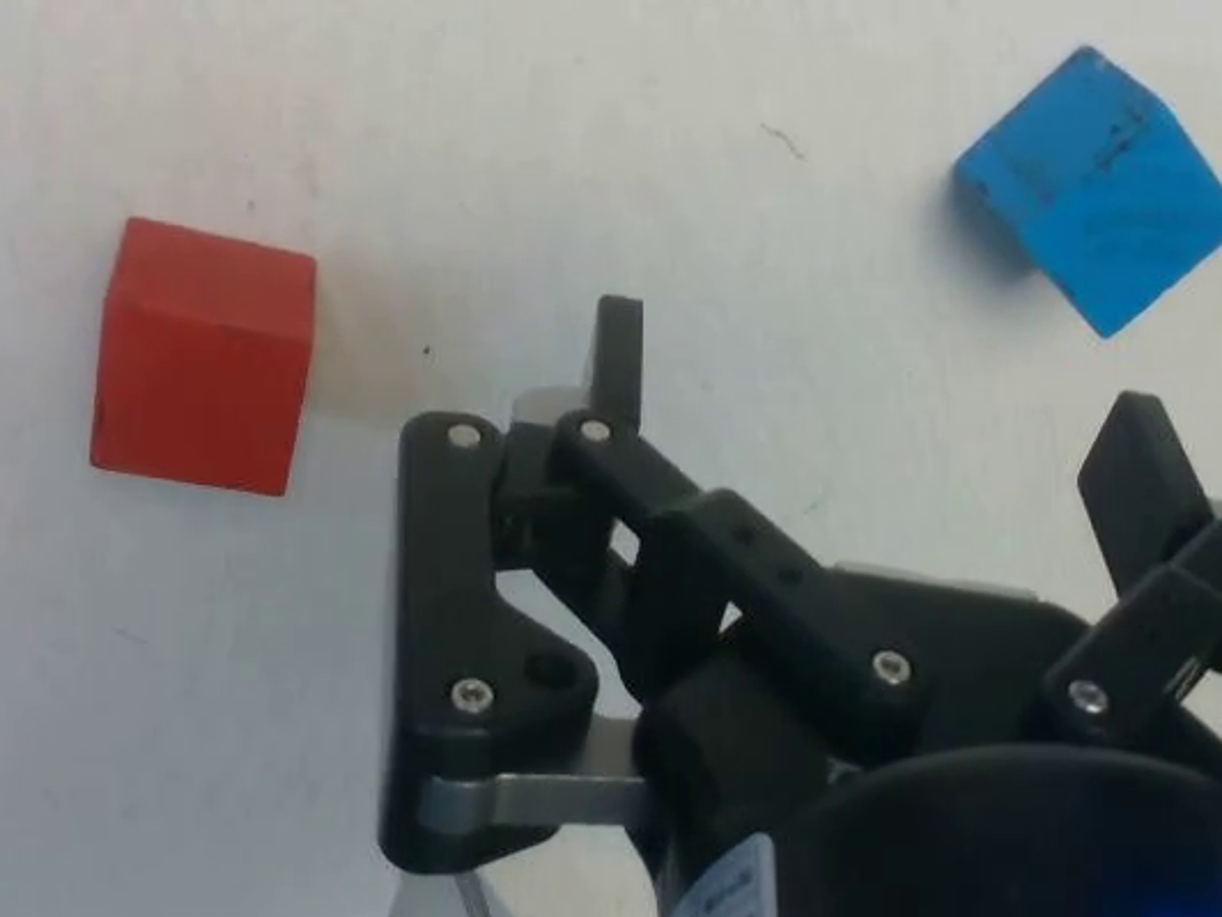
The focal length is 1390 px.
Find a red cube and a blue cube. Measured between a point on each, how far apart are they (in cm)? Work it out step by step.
Red cube: pixel (203, 355), depth ~ 35.0 cm
Blue cube: pixel (1096, 189), depth ~ 37.1 cm
Offset in the image plane ~ 23.3 cm
Depth offset = 37.1 - 35.0 = 2.1 cm
Straight-line distance = sqrt(offset in the image plane**2 + depth offset**2) = sqrt(23.3**2 + 2.1**2) = 23.4 cm
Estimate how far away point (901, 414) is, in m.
0.464
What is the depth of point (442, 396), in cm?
42.6
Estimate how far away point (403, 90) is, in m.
0.371
